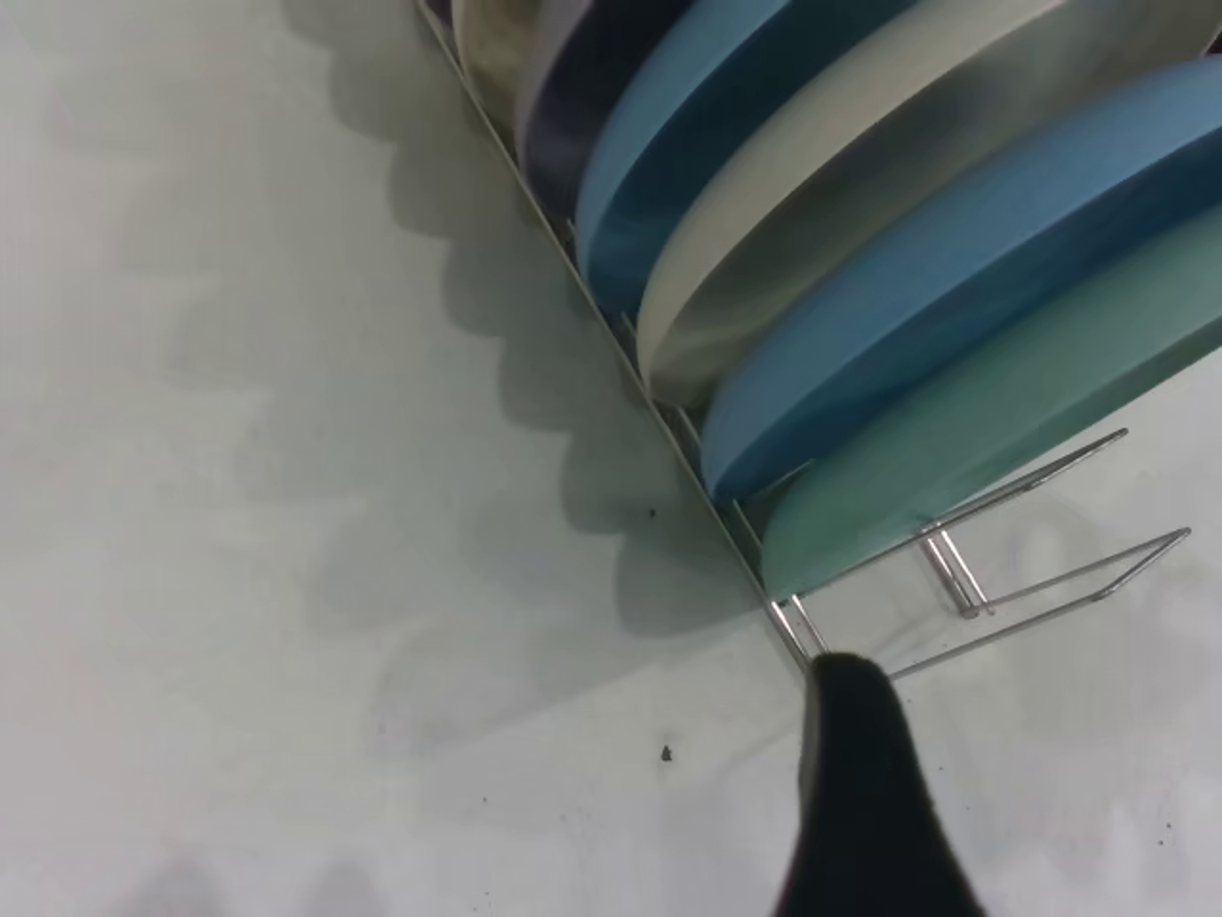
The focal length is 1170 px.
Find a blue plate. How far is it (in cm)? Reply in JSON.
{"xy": [1093, 186], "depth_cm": 22.6}
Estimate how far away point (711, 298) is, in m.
0.287
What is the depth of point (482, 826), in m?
0.302
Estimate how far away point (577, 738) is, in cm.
32.4
